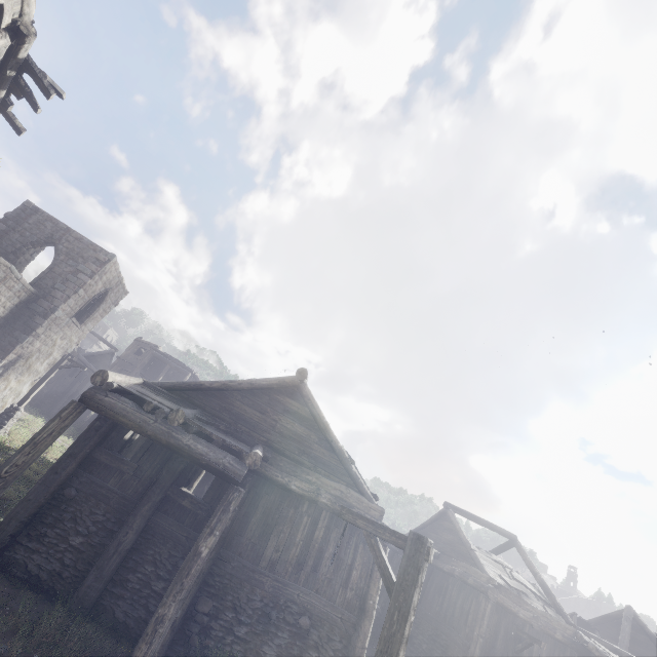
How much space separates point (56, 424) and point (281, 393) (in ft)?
19.8

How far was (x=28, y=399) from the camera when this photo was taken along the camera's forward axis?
19.1 metres

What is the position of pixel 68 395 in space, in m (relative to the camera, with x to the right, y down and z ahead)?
(-27.38, 7.07, 34.56)

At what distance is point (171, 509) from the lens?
9383mm

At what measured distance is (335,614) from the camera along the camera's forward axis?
9164 mm

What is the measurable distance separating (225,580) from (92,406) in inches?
231

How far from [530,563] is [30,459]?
24629 mm

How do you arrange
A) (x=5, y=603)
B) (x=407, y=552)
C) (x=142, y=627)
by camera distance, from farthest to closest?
(x=142, y=627) → (x=5, y=603) → (x=407, y=552)

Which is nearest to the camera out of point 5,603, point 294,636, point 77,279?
point 5,603

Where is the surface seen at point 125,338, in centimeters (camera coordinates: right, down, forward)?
(-4432, 213, 7181)

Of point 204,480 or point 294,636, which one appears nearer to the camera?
point 294,636

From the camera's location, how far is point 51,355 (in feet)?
72.2

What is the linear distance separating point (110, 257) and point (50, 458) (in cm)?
1318

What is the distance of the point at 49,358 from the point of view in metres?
22.0

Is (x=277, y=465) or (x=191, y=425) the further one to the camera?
(x=277, y=465)

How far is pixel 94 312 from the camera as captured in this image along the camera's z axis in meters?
23.7

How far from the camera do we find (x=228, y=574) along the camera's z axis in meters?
9.04

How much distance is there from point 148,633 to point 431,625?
1642 cm

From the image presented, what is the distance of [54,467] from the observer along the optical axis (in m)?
8.98

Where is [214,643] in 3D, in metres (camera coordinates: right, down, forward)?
(-2.92, 8.02, 8.38)

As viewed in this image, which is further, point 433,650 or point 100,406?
point 433,650

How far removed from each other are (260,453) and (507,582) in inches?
622

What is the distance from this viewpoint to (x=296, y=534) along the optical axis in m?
9.79
